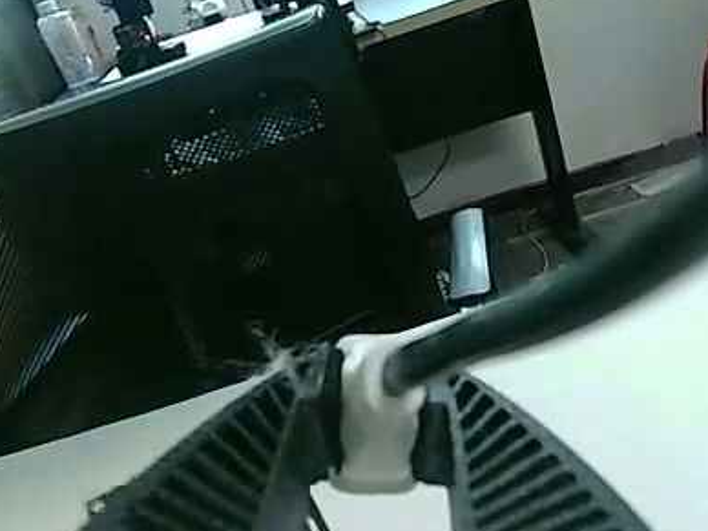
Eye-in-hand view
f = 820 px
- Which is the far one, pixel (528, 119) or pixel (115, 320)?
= pixel (528, 119)
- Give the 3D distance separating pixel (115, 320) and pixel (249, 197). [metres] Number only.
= 0.16
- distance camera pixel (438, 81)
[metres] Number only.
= 1.66
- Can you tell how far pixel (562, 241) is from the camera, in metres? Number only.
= 1.84
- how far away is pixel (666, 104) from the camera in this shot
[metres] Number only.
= 1.98
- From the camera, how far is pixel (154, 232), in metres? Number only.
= 0.59
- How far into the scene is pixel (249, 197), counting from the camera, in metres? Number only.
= 0.57
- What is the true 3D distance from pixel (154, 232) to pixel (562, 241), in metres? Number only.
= 1.39
